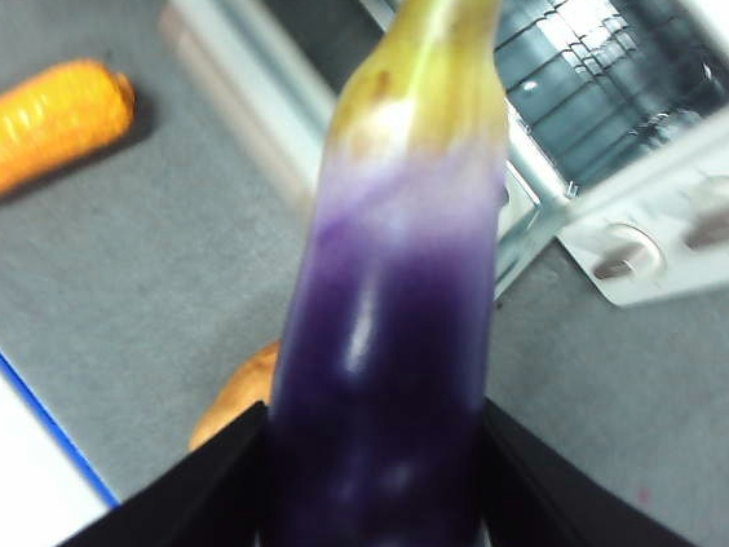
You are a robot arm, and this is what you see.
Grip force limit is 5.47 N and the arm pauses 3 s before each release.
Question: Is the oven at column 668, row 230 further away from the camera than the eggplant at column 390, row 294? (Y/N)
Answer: Y

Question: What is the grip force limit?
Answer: The grip force limit is 5.47 N.

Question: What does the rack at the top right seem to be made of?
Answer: Shiny metal wire

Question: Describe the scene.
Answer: A purple item with a yellowish-green end fills the middle of the view, between dark gripper fingers. Behind it is a grey surface with a yellow-orange corn cob and a partly hidden orange-brown object. A white appliance with an open door, wire rack and knobs is at the upper right.

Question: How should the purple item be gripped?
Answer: Close the gripper gently around its middle so its smooth skin isn't bruised and it doesn't slip.

